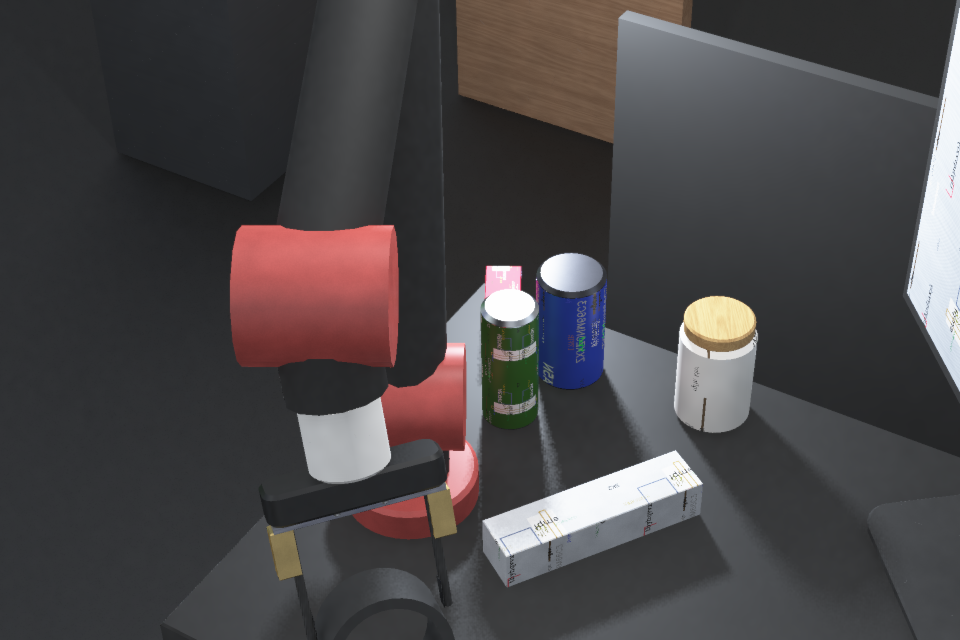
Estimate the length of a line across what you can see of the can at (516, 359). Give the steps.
Physical size ≈ 5.2 cm
Endpoints: (481, 359), (538, 359)
Apparent size = 538 − 481 = 57 px
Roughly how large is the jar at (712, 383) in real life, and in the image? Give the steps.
Physical size ≈ 12.7 cm
Endpoints: (707, 431), (723, 297)
Apparent size = √((723 − 707)² + (431 − 297)²) = 135 px
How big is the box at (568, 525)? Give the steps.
Physical size ≈ 19.8 cm
Endpoints: (487, 556), (697, 478)
Apparent size = √((697 − 487)² + (556 − 478)²) = 224 px
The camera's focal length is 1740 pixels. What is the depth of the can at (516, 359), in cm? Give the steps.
Depth = focal length × physical size ÷ apparent size = 1740 × 5.2 ÷ 57 = 158.7 cm
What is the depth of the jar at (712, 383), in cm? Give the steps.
Depth = focal length × physical size ÷ apparent size = 1740 × 12.7 ÷ 135 = 163.7 cm
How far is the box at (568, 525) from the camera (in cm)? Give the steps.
Depth = focal length × physical size ÷ apparent size = 1740 × 19.8 ÷ 224 = 153.8 cm
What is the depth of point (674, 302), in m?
2.119
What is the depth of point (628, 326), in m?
2.184
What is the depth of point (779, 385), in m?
2.106
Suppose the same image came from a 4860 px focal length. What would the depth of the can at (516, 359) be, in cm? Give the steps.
Depth = focal length × physical size ÷ apparent size = 4860 × 5.2 ÷ 57 = 443.4 cm
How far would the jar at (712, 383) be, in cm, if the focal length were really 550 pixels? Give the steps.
Depth = focal length × physical size ÷ apparent size = 550 × 12.7 ÷ 135 = 51.7 cm
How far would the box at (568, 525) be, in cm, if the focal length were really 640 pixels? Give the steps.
Depth = focal length × physical size ÷ apparent size = 640 × 19.8 ÷ 224 = 56.6 cm
